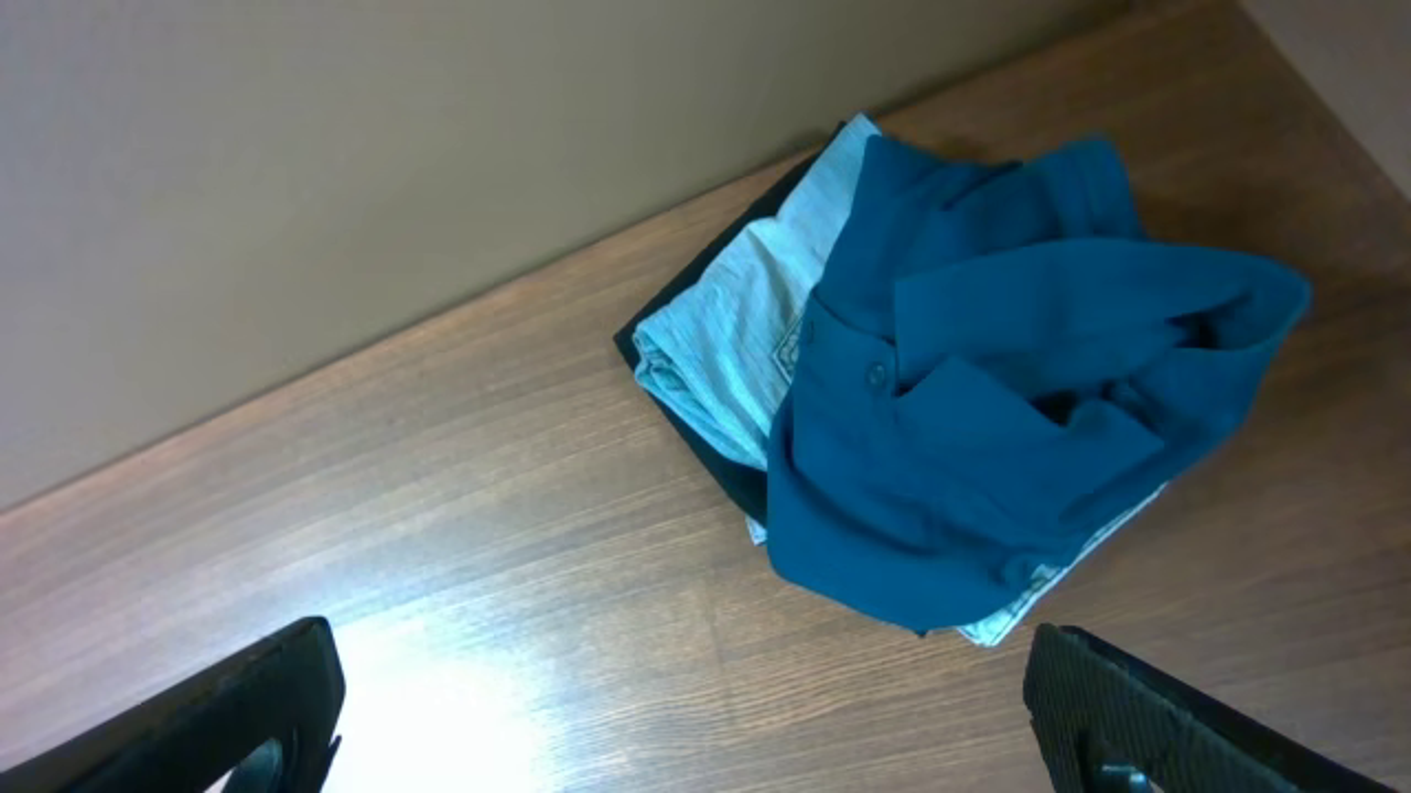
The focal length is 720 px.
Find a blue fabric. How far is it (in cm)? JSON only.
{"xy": [1037, 349], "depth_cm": 32.4}
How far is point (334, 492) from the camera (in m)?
0.586
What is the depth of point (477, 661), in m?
0.504
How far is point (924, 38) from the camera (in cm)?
49.1
